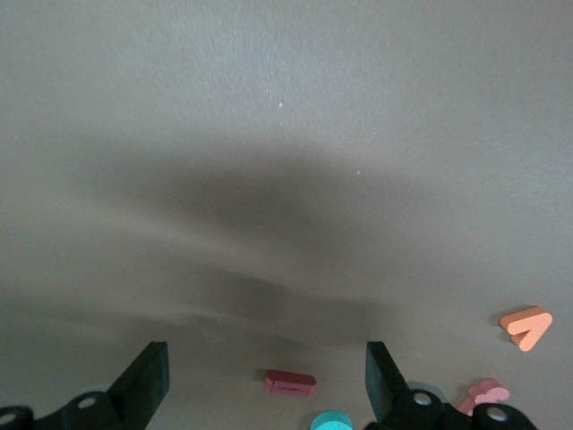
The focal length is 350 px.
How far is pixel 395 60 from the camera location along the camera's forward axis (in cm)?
15.5

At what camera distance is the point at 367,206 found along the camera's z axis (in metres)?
0.172

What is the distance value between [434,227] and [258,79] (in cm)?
11.3

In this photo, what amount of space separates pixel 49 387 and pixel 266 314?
0.409ft

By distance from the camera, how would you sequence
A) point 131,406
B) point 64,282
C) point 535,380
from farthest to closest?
point 535,380, point 64,282, point 131,406

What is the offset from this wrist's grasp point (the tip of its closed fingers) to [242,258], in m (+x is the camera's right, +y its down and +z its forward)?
(-0.013, -0.042, 0.010)

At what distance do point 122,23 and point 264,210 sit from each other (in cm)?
10.0

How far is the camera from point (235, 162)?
162 mm

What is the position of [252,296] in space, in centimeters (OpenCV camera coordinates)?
(-1.9, 4.0, 18.1)

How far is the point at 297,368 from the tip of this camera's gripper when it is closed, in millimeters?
40

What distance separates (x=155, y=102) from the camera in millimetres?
153

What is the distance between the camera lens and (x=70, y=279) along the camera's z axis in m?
0.172

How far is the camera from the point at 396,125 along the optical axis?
16.3 centimetres

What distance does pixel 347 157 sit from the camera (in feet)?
0.541

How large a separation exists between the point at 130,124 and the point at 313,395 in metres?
0.174

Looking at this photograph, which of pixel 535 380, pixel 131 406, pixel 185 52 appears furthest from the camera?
pixel 535 380

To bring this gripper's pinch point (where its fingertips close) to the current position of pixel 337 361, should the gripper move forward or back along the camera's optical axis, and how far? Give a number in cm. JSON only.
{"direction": "forward", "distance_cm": 3.0}

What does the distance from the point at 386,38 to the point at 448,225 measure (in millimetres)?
95

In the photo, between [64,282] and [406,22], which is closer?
[406,22]

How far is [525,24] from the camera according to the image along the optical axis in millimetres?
155

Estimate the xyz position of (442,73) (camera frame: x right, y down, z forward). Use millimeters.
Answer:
(70, -67, 158)

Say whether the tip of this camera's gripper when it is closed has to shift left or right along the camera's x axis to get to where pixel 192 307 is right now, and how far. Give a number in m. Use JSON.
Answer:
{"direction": "left", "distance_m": 0.040}

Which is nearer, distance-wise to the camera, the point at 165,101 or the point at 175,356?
the point at 165,101

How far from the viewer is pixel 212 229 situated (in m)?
0.170

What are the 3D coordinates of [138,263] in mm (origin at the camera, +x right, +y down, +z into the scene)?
(-75, 22, 172)

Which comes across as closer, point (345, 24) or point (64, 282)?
point (345, 24)
